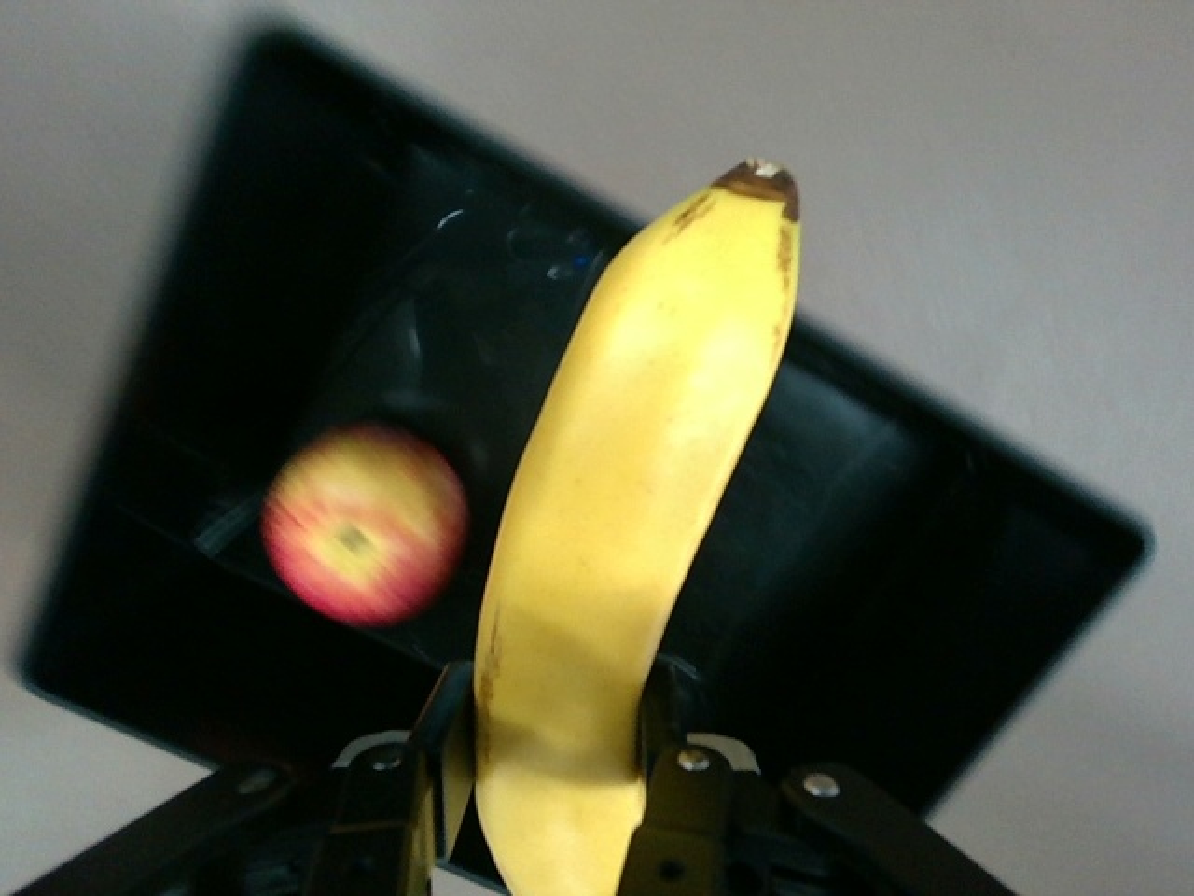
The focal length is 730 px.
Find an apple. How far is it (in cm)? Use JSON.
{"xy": [366, 508], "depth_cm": 27.0}
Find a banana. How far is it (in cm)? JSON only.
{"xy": [665, 374], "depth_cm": 11.5}
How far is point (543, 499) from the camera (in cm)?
12.5
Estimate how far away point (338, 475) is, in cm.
27.0
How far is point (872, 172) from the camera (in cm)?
29.3
